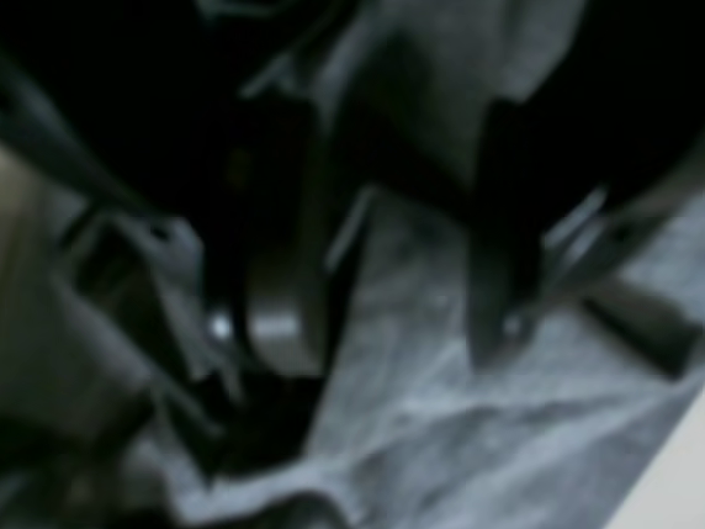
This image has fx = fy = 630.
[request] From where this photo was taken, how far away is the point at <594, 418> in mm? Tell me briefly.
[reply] It's 185 millimetres away.
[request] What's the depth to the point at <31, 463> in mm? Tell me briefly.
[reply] Maybe 212 millimetres.
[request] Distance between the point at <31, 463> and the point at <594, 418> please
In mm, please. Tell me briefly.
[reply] roughly 175 millimetres
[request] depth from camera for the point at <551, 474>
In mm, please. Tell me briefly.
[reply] I'd say 194 millimetres.
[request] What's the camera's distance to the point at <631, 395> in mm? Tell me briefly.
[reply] Close to 182 millimetres.
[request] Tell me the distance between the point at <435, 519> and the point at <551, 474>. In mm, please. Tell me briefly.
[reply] Roughly 39 millimetres in a straight line.
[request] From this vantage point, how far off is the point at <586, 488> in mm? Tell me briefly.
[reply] 202 millimetres, roughly.
